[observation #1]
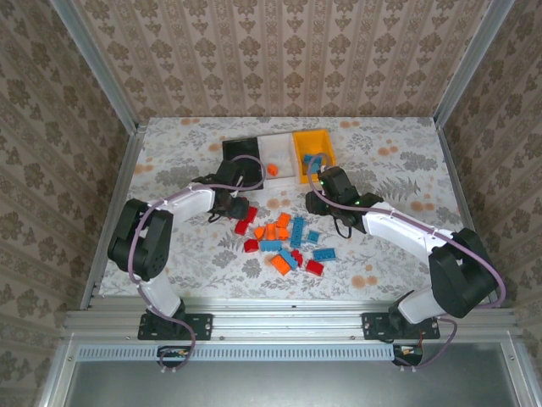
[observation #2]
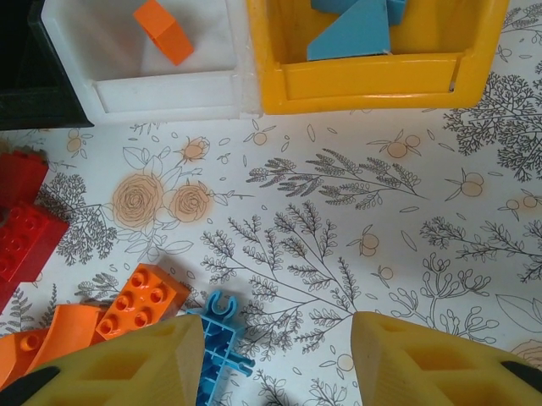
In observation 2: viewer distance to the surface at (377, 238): 196 millimetres
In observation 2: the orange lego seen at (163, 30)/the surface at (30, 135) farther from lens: the surface at (30, 135)
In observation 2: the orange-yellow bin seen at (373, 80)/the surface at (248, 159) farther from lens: the surface at (248, 159)
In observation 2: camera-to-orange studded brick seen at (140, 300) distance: 195 millimetres
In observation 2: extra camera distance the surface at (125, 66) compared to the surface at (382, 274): 59 millimetres
